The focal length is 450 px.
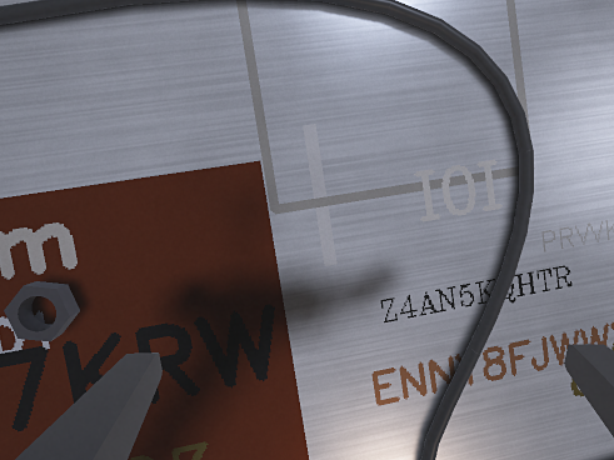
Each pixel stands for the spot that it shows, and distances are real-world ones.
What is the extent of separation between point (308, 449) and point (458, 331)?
0.080 m

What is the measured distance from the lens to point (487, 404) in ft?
0.637

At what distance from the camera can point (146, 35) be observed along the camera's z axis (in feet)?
0.556

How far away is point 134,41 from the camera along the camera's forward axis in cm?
16.9

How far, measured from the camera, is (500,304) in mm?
187

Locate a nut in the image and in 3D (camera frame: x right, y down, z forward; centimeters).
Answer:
[28,319], at (-10.3, 3.3, 16.4)

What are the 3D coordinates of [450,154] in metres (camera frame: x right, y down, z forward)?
(0.060, -0.032, 0.187)

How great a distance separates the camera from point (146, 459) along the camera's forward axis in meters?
0.177

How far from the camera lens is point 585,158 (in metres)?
0.195

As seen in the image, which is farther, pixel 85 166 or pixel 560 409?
pixel 560 409

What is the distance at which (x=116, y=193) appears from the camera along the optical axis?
0.560 ft

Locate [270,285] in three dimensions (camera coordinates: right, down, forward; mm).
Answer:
(-15, 22, 180)

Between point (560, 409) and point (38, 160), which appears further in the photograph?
point (560, 409)

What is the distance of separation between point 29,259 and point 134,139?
0.060 metres

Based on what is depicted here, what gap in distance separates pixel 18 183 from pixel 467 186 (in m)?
0.177

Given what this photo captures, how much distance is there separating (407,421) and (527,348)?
62 mm

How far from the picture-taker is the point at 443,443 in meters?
0.192
